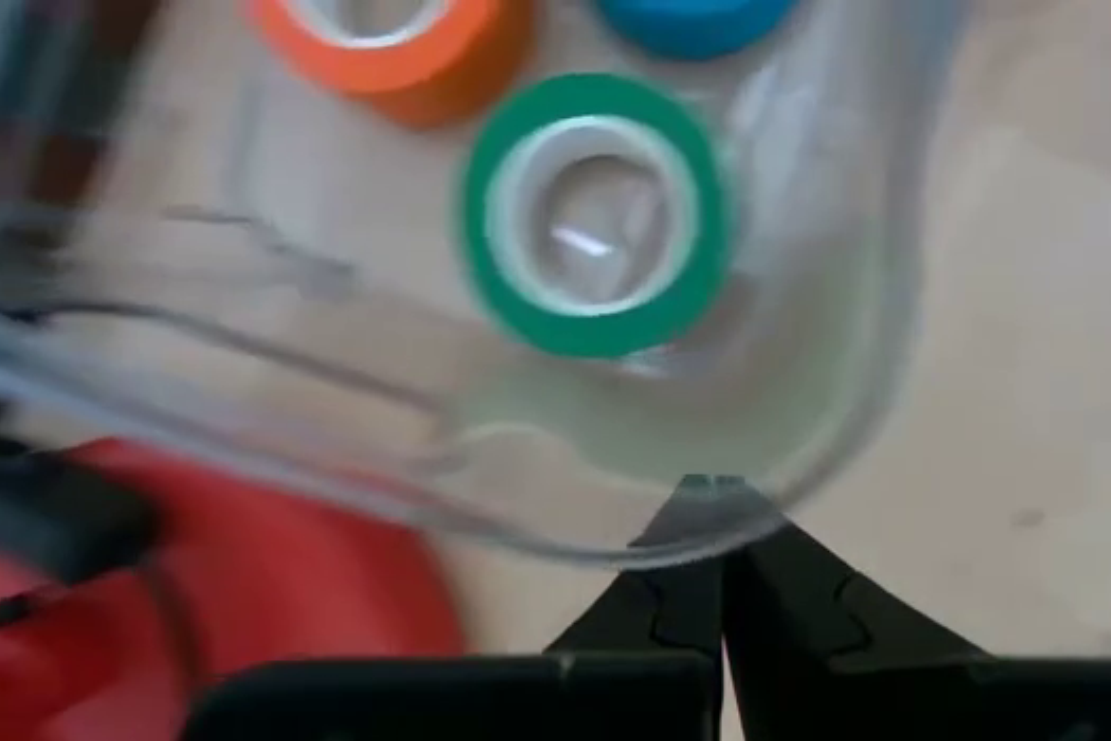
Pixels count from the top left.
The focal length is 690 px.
> Distance between the orange roll at column 424, row 73 and the green roll at column 580, row 117 please
Give it in centimetres. Digits only.
4
> Looking at the picture, what's the actual width of the green roll at column 580, row 117? Give it in centimetres. Digits only.
6
